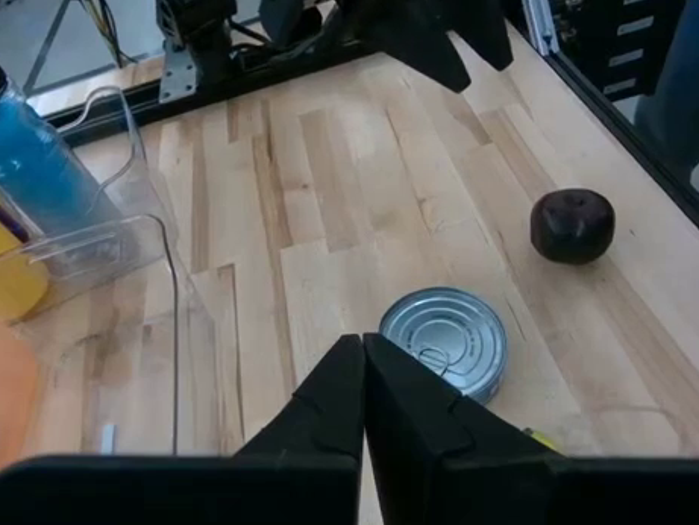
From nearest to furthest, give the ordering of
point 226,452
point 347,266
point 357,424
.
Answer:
point 357,424 → point 226,452 → point 347,266

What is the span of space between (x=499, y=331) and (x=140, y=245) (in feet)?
1.16

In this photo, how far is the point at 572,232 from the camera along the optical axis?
1.143 feet

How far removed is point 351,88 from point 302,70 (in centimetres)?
8.0

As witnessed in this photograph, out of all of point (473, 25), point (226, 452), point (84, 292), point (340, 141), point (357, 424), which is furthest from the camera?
point (340, 141)

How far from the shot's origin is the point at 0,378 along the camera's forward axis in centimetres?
36.4

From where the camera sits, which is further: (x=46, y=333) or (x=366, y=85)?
(x=366, y=85)

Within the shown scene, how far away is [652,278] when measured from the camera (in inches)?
14.23

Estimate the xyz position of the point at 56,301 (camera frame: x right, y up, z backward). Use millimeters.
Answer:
(-283, -37, -454)

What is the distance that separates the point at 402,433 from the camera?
0.07m

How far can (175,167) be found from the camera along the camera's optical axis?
1.824 feet

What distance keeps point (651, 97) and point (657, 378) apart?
23.15 inches

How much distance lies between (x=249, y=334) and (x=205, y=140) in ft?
0.94

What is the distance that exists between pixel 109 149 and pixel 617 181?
0.56m

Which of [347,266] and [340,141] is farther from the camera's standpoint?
[340,141]

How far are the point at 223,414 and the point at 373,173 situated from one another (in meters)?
0.26

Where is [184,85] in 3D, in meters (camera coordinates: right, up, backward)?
(-0.215, 0.229, -0.623)

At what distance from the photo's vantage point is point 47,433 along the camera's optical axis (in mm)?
372

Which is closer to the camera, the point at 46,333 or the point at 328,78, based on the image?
the point at 46,333

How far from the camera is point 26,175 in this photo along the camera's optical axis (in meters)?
0.38

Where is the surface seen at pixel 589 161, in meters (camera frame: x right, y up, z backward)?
(0.208, 0.088, -0.441)

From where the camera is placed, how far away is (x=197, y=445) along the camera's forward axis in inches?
13.60

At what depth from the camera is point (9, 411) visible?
1.197 feet
